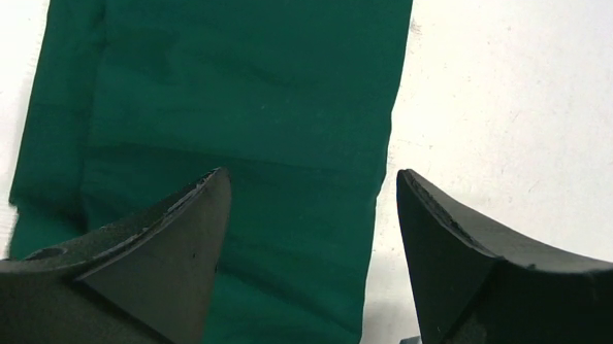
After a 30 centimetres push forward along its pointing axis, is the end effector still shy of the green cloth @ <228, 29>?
no
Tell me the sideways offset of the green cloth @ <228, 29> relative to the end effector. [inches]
It comes to 3.4 inches left.
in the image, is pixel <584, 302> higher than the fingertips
No.
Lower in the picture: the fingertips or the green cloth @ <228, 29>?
The fingertips are lower in the picture.
